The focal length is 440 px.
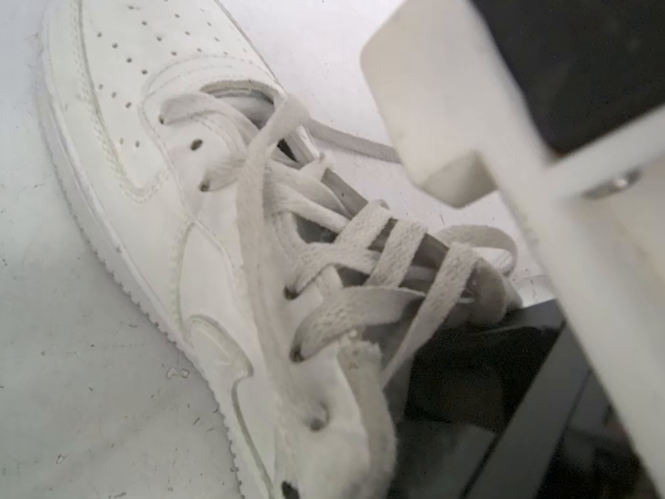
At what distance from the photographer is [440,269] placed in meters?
0.109

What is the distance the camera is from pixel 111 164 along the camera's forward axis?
0.140 meters

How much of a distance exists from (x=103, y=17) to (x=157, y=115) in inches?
2.08

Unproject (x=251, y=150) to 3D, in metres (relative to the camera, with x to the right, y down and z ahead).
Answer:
(-0.021, -0.024, 0.113)

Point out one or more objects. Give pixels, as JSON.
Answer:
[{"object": "white lace-up shoe", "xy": [141, 88]}]

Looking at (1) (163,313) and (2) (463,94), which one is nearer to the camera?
(2) (463,94)

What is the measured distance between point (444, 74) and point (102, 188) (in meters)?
0.117

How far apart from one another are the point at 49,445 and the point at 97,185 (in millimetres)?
80

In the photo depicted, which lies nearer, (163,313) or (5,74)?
(163,313)

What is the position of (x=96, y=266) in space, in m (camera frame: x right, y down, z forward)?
(-0.088, 0.006, 0.160)

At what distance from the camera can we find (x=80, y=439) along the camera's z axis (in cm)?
14.3

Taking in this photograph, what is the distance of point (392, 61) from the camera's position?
0.070 m

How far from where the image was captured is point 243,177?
10.6 cm

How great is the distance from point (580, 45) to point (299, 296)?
0.062m

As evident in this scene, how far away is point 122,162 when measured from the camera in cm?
13.9

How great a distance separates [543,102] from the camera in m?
0.058

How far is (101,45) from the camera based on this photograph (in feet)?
0.513

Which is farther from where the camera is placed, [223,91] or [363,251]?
[223,91]
